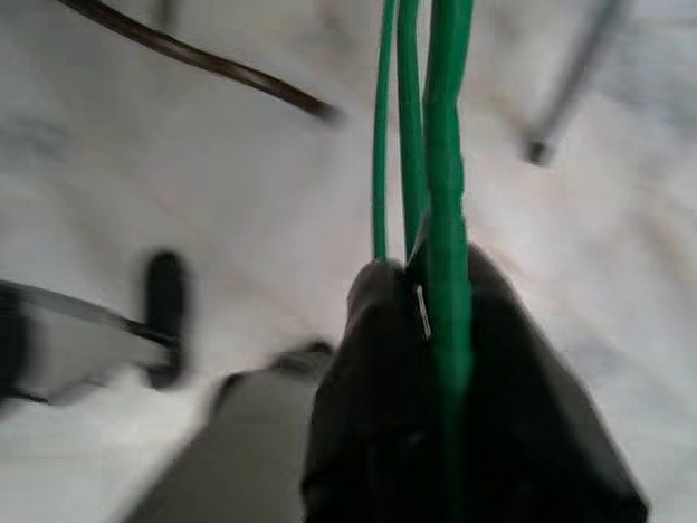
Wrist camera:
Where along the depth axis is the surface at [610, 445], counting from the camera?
Maybe 2.5 in.
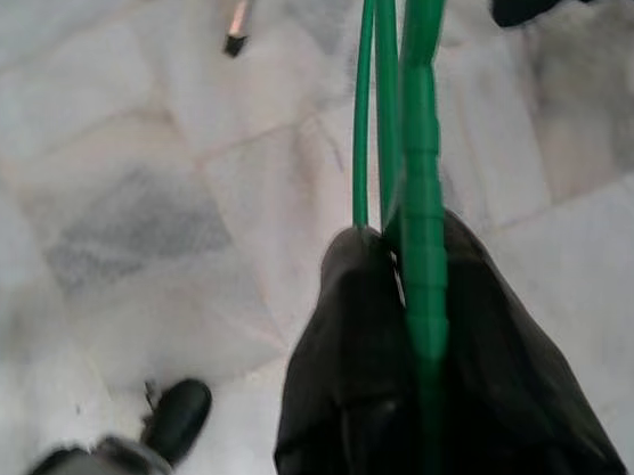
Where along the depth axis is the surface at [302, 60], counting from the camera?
Maybe 28.7 in.
